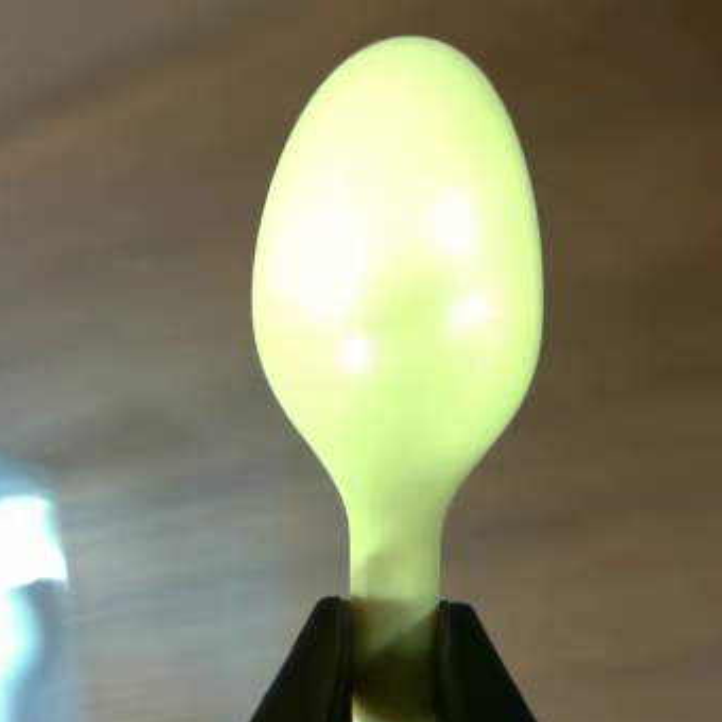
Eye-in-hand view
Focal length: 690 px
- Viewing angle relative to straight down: 22 degrees
